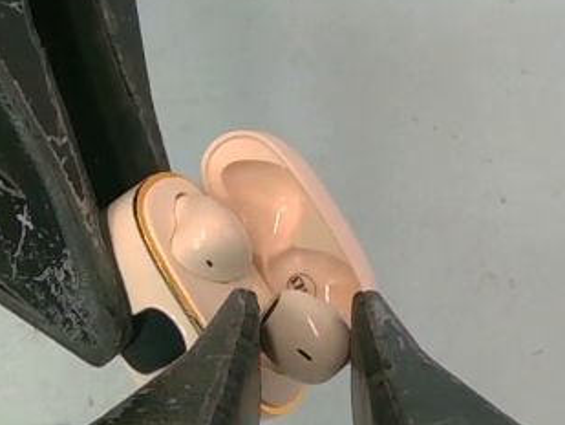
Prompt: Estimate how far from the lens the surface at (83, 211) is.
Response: 5.7 inches

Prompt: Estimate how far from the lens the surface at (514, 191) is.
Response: 20.9 inches

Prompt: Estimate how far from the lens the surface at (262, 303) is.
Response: 6.0 inches

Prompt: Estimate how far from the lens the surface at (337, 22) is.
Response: 18.8 inches

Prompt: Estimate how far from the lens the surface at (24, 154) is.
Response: 5.5 inches

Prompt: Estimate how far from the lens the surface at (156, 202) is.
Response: 5.9 inches

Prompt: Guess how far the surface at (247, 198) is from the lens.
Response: 6.3 inches

